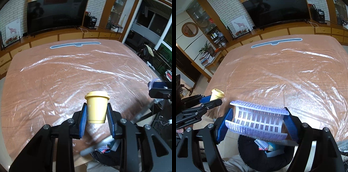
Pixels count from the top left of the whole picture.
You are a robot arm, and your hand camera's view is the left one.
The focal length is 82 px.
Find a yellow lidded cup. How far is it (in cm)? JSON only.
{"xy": [96, 109], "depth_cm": 9.7}
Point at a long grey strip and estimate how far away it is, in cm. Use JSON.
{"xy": [76, 45], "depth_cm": 34.4}
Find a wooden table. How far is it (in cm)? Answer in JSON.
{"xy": [71, 79], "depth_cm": 21.7}
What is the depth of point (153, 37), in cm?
236.7
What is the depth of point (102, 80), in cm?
24.2
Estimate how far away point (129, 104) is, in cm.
21.5
